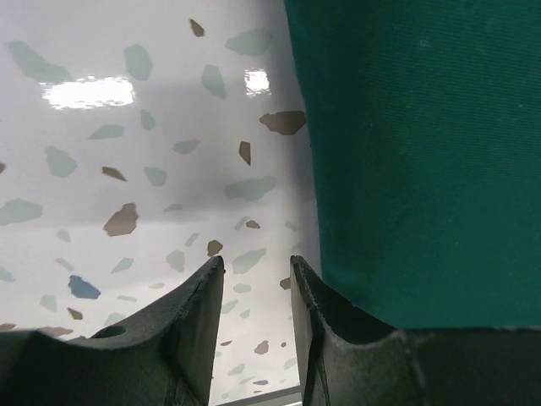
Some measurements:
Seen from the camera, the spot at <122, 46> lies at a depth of 11.2 centimeters.
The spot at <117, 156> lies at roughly 13.5 centimeters from the camera.
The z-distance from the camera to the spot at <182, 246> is 17.5 centimeters.
